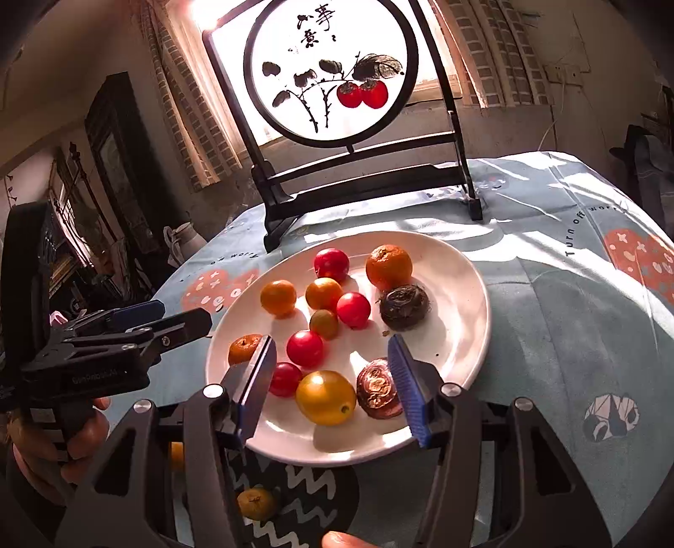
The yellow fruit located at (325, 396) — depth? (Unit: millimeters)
143 millimeters

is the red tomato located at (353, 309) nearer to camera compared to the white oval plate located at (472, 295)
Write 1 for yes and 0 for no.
0

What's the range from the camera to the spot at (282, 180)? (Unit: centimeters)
43.8 centimeters

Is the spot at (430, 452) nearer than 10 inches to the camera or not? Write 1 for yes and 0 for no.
1

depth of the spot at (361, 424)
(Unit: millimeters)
151 millimeters

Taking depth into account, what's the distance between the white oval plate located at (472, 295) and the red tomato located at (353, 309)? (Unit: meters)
0.100 meters

